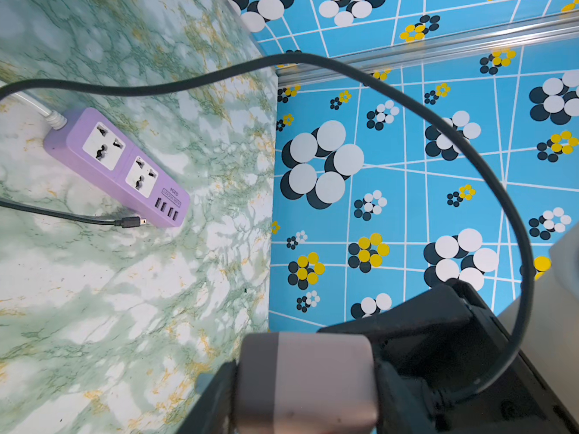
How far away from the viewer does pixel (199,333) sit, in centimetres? 46.6 cm.
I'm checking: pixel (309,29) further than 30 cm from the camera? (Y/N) Y.
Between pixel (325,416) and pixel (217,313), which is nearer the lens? Pixel (325,416).
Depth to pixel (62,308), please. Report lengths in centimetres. 28.4 cm.
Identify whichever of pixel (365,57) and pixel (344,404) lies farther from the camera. Pixel (365,57).
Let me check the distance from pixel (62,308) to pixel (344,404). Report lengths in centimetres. 30.9 cm.
